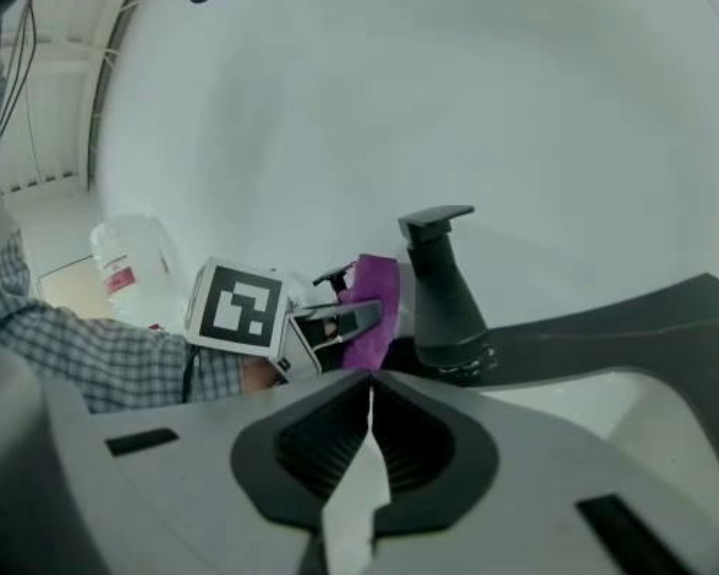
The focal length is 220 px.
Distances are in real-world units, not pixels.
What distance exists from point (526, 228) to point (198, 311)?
334mm

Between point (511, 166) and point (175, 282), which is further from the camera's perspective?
point (175, 282)

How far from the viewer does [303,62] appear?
0.225 m

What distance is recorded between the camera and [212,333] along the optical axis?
0.460 ft

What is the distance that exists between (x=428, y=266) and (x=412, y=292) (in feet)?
0.374

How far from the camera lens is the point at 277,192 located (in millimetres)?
343

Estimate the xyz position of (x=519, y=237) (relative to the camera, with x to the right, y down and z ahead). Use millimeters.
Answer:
(193, -57, 222)

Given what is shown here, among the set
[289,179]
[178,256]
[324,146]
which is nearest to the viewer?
[324,146]

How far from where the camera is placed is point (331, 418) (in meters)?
0.074

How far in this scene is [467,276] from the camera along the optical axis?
0.891 ft

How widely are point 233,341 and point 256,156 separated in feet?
1.122

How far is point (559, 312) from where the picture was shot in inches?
9.15

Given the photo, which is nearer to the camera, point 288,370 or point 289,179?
point 288,370

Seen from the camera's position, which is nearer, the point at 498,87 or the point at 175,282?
the point at 498,87

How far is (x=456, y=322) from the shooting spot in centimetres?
12.5

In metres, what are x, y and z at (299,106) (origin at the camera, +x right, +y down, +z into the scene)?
(-0.094, -0.271, 0.260)

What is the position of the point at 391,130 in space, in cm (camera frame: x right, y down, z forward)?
(4.0, -19.5, 23.0)

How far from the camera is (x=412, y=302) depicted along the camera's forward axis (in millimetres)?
323

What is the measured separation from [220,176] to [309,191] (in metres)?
0.251

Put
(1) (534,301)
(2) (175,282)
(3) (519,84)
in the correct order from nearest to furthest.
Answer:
(3) (519,84) → (1) (534,301) → (2) (175,282)

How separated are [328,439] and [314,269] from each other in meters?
0.322

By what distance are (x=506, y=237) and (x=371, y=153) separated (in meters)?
0.202

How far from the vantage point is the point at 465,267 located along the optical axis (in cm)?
26.7
